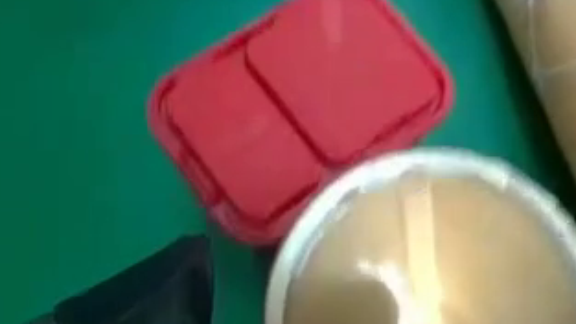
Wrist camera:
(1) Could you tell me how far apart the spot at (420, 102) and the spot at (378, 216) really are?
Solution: 1.7 inches
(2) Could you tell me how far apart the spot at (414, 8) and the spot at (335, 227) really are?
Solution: 6.2 inches
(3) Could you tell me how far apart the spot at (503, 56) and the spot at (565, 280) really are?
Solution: 5.9 inches
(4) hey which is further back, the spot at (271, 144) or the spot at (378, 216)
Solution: The spot at (271, 144)
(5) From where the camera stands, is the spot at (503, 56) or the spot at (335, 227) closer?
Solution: The spot at (335, 227)
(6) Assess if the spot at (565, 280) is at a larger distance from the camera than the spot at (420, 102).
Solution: No
